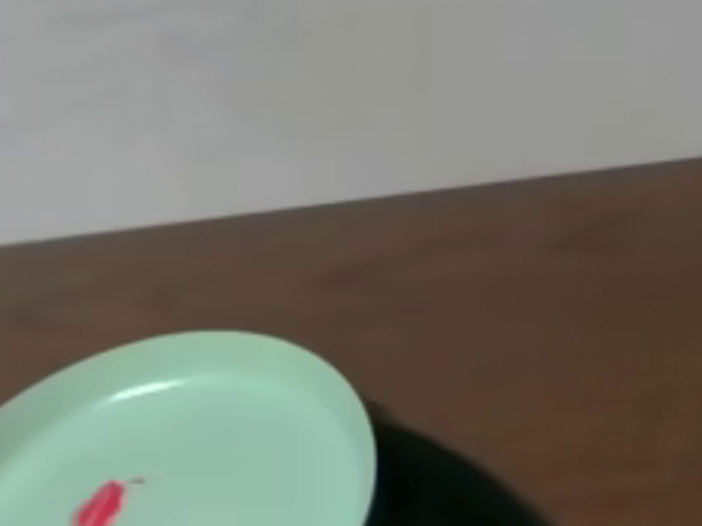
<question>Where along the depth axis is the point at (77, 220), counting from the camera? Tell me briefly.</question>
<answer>Around 64 centimetres.</answer>
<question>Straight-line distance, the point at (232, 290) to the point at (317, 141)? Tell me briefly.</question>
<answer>Roughly 11 centimetres.</answer>
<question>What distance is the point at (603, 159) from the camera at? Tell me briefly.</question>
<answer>Approximately 60 centimetres.</answer>
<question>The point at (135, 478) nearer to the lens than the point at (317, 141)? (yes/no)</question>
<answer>Yes</answer>
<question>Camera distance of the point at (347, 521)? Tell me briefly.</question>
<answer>The depth is 33 centimetres.</answer>
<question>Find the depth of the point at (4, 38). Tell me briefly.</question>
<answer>Approximately 58 centimetres.</answer>
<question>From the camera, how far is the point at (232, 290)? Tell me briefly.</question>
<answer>Depth: 56 centimetres.</answer>
